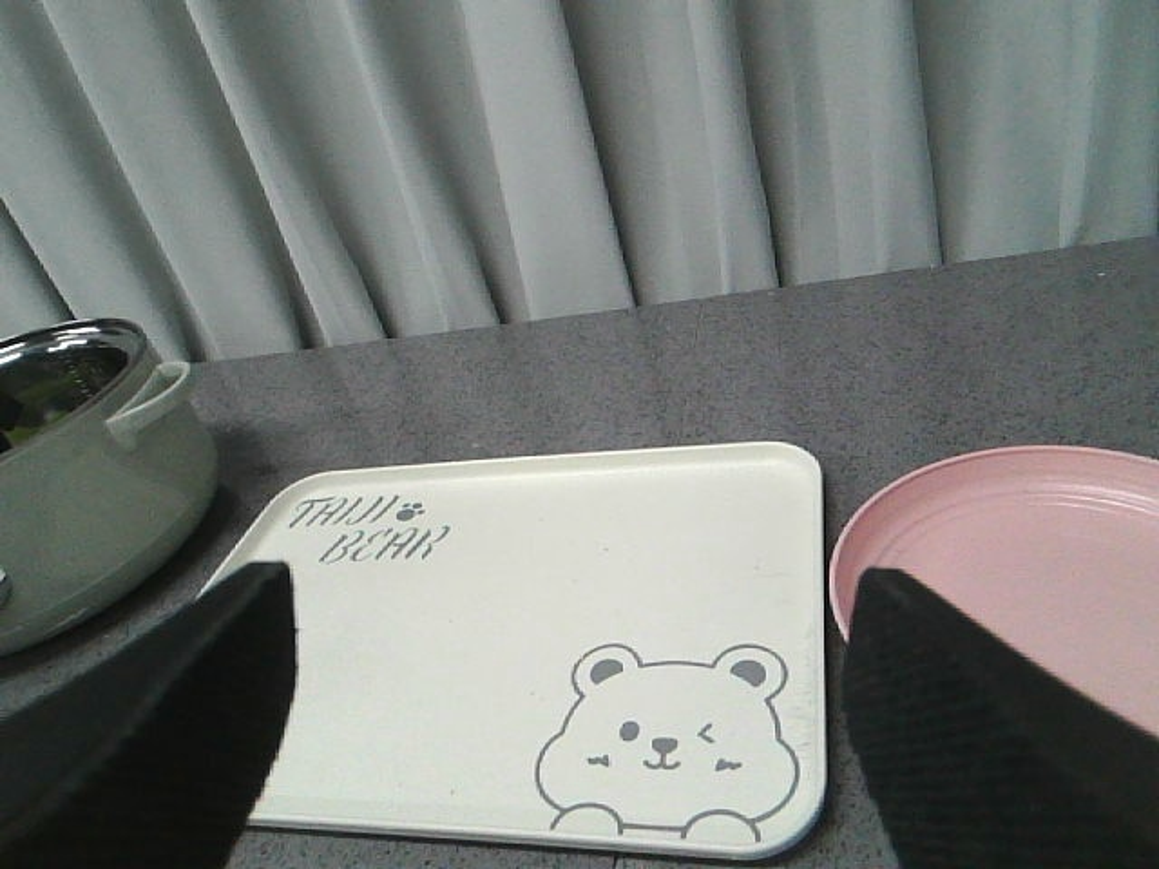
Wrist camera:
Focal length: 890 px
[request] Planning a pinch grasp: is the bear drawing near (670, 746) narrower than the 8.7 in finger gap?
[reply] yep
